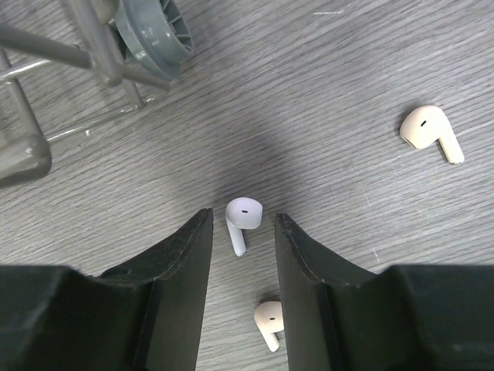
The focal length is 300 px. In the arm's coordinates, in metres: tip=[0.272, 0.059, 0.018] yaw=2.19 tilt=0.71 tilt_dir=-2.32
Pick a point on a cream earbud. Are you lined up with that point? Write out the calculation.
Cream earbud: at (268, 314)
Spot straight below the gripper: (242, 221)
Error right in the picture ≈ 0.015 m
Error up in the picture ≈ -0.046 m
Picture right, in the arm's axes = (cos(yaw), sin(yaw)) = (cos(2.19), sin(2.19)) = (-0.580, 0.814)
Picture up, in the arm's axes = (-sin(yaw), cos(yaw)) = (-0.814, -0.580)
Move = error right · picture right + error up · picture up = 0.015 · (-0.580, 0.814) + (-0.046) · (-0.814, -0.580) = (0.029, 0.039) m
New position = tip + move = (0.272, 0.059) + (0.029, 0.039) = (0.301, 0.098) m
Length of the move = √(0.029² + 0.039²) = 0.049 m
Lined up (within 0.02 m)? 0.049 ≥ 0.02, so no
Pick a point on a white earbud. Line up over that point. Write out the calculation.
White earbud: at (244, 212)
Spot straight below the gripper: (242, 221)
Error right in the picture ≈ 0.002 m
Error up in the picture ≈ 0.007 m
Picture right, in the arm's axes = (cos(yaw), sin(yaw)) = (cos(2.19), sin(2.19)) = (-0.580, 0.814)
Picture up, in the arm's axes = (-sin(yaw), cos(yaw)) = (-0.814, -0.580)
Move = error right · picture right + error up · picture up = 0.002 · (-0.580, 0.814) + 0.007 · (-0.814, -0.580) = (-0.007, -0.002) m
New position = tip + move = (0.272, 0.059) + (-0.007, -0.002) = (0.265, 0.057) m
Length of the move = √((-0.007)² + (-0.002)²) = 0.007 m
Lined up to begin with (within 0.02 m)? 0.007 < 0.02, so yes
